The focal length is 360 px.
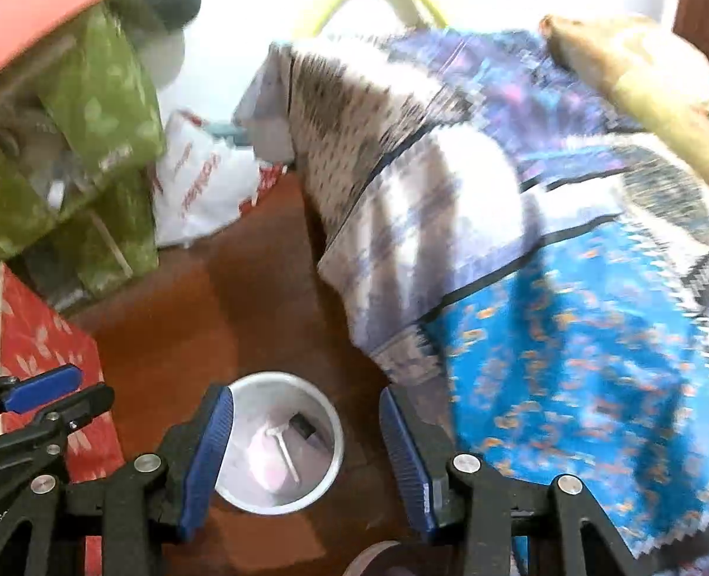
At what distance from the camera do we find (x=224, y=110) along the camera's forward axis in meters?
0.93

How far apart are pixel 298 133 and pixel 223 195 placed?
0.44 m

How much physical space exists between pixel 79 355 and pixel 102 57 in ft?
1.80

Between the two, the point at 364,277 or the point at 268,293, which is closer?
the point at 364,277

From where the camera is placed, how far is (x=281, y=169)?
915 millimetres

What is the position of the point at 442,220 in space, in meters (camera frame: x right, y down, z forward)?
(0.062, -0.047, 0.246)

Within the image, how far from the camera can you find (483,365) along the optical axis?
0.24 metres

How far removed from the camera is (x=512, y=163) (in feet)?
0.79

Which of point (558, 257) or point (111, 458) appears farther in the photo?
point (111, 458)

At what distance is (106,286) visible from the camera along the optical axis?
717 millimetres

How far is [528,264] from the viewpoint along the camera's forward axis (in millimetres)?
229

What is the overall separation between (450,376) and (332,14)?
3.334 ft

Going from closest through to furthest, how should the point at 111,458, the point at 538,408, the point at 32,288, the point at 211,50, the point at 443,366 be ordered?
the point at 538,408
the point at 443,366
the point at 111,458
the point at 32,288
the point at 211,50

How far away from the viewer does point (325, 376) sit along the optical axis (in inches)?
25.96

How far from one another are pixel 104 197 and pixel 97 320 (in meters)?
0.32

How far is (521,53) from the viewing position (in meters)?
0.39

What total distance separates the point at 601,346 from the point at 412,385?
165 millimetres

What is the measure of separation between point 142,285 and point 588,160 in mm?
882

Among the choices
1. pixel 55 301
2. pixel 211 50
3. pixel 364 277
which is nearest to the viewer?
pixel 364 277

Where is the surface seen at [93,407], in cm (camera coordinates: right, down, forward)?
(-13.7, 6.3, 14.8)

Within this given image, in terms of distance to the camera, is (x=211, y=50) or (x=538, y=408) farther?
(x=211, y=50)

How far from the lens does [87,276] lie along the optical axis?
667 mm

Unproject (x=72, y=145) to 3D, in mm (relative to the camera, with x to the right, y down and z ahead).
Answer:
(-411, -225, 390)
